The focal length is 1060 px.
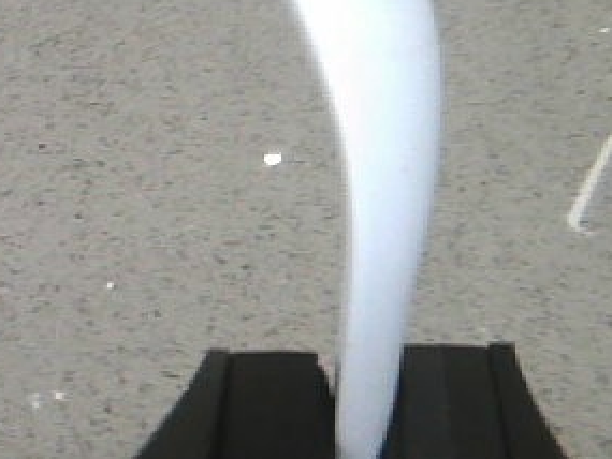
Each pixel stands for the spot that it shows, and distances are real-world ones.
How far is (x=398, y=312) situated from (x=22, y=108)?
364mm

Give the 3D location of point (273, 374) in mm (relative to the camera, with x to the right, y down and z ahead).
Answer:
(-3, 15, 114)

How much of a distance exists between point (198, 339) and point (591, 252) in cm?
16.5

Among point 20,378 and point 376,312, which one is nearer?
point 376,312

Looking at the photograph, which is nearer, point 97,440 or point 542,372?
point 97,440

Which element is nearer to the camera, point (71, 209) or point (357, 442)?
point (357, 442)

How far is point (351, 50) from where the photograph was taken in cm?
10.4

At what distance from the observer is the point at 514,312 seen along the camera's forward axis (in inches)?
16.45

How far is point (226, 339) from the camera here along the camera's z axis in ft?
1.315

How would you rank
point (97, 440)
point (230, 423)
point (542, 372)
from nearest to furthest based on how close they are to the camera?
1. point (230, 423)
2. point (97, 440)
3. point (542, 372)

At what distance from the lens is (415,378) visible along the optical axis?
4.34 inches

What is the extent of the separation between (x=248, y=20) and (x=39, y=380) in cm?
18.9

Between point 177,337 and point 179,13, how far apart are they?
0.523ft

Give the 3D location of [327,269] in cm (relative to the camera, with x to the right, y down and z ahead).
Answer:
(0.8, 1.6, 41.9)

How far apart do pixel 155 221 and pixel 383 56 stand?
1.066ft

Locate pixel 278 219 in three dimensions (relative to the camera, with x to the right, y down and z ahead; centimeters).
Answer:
(-1.1, -0.4, 42.9)

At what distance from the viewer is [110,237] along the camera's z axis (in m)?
0.418

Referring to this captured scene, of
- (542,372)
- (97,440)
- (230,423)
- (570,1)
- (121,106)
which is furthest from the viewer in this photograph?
(570,1)

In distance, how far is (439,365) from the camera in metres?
0.109

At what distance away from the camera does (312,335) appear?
1.329 ft

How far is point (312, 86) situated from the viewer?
46.3 cm

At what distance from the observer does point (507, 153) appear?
45.7cm
